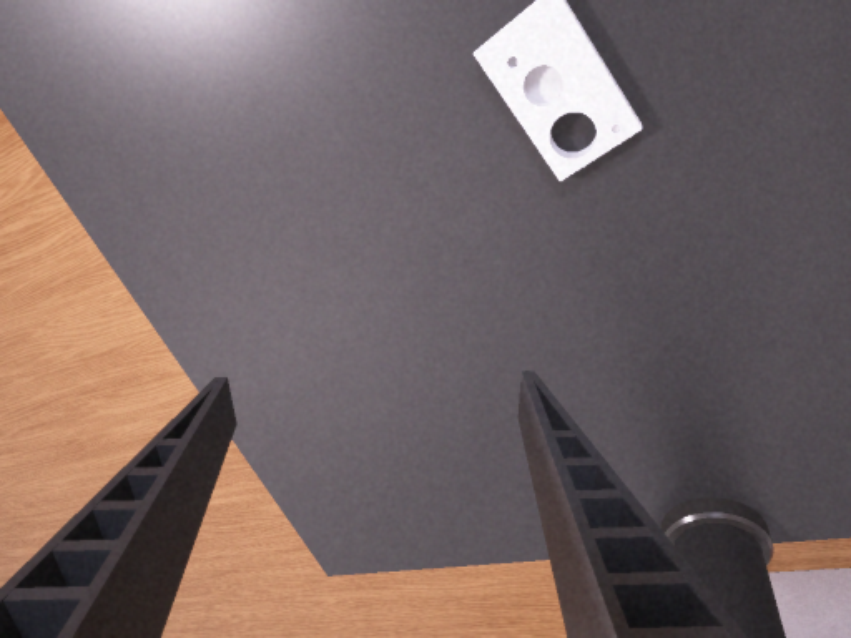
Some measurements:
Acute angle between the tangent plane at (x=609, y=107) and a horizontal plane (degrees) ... 0 deg
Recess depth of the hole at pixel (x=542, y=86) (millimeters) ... 12 millimetres
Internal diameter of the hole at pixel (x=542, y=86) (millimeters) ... 25 millimetres
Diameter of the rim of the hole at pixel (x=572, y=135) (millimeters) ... 30 millimetres
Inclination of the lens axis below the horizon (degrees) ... 56 deg
